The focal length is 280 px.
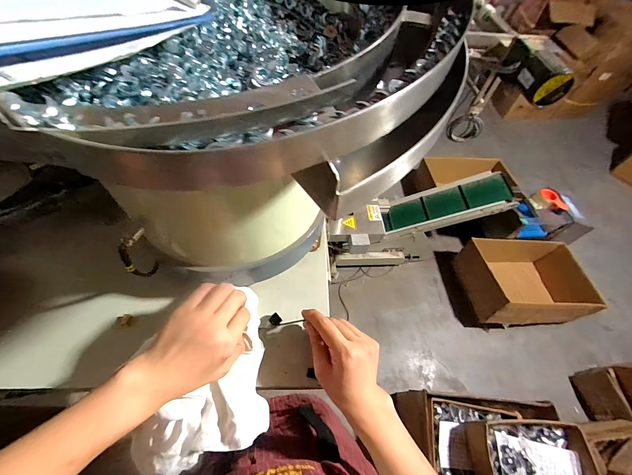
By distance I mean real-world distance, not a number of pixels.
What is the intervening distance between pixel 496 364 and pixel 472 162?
1.104 meters

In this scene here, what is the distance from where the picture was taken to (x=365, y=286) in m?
1.449

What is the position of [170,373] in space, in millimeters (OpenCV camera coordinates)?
(-146, 136, 275)

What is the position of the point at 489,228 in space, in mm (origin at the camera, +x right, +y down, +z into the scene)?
(876, -46, 1391)

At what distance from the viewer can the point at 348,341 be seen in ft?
1.066

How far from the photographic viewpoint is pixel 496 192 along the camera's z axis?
119.0cm

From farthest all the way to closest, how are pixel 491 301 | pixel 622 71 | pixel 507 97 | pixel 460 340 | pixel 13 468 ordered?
pixel 507 97 → pixel 622 71 → pixel 460 340 → pixel 491 301 → pixel 13 468

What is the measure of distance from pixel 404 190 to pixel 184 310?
167.4 centimetres

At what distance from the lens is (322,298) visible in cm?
44.1

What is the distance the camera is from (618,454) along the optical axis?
1003 millimetres

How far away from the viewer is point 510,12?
1977 mm

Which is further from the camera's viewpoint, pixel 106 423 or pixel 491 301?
pixel 491 301

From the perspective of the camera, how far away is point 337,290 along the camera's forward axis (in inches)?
55.56

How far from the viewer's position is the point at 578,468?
0.804 metres

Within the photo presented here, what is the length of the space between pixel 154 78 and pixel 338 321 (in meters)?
0.311

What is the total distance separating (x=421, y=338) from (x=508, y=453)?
0.531 meters

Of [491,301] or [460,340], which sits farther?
[460,340]

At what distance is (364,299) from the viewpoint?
141.6cm

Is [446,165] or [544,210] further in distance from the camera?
[446,165]

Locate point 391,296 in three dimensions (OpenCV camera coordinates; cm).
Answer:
(39.3, 31.0, 144.0)

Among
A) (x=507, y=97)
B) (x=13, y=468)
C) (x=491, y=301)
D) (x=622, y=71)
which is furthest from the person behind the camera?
(x=507, y=97)

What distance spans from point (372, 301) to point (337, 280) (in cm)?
20.4

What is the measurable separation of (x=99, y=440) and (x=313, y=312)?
23.7cm
